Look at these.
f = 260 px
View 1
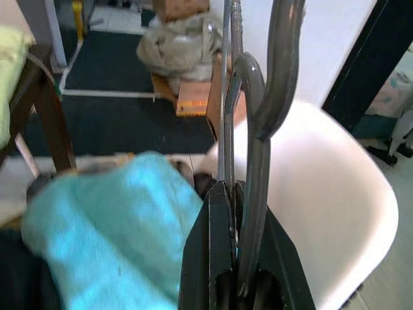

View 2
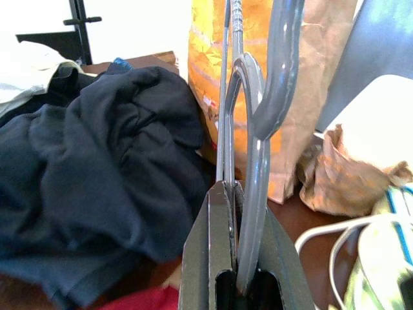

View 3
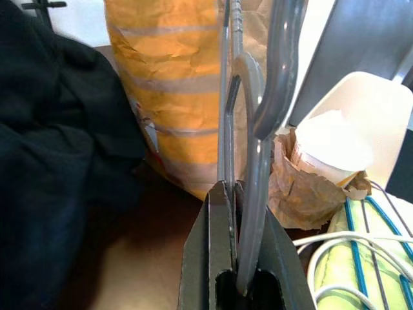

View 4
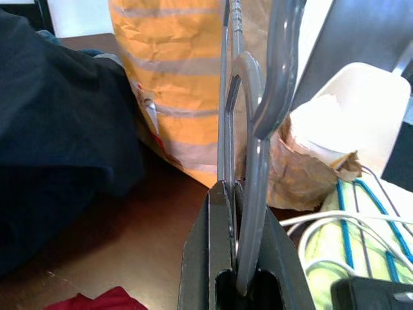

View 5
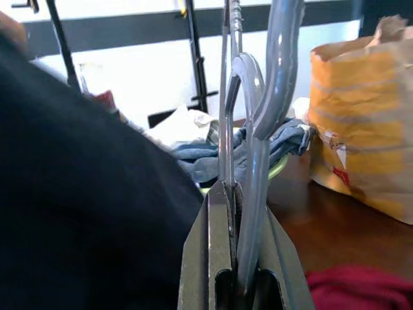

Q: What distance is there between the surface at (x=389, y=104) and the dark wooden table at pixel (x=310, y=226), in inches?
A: 7.7 in.
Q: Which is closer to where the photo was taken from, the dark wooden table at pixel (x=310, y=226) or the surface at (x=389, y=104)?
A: The surface at (x=389, y=104).
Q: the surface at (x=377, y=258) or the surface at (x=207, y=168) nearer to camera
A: The surface at (x=377, y=258).
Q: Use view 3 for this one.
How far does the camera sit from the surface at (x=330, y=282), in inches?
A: 10.1 in.
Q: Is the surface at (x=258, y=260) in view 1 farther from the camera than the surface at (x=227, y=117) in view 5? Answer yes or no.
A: No.
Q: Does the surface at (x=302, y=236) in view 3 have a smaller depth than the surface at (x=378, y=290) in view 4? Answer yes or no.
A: No.
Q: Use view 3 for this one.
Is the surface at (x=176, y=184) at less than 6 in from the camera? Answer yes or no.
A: No.
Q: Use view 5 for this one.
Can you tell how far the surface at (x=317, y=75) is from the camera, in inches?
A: 13.9 in.
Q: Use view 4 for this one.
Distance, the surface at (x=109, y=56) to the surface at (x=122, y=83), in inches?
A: 1.9 in.
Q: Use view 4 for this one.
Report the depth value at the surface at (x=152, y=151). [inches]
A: 15.2 in.
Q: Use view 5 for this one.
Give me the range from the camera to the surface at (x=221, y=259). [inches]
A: 2.6 in.
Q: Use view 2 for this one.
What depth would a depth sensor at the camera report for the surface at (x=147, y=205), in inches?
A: 9.8 in.
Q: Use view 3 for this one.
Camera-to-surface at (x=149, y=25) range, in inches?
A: 7.7 in.
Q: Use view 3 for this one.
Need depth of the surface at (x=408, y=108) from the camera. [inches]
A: 29.1 in.
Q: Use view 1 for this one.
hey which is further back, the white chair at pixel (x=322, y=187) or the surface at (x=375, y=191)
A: The white chair at pixel (x=322, y=187).
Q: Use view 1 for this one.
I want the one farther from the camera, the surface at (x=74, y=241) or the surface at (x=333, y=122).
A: The surface at (x=333, y=122).
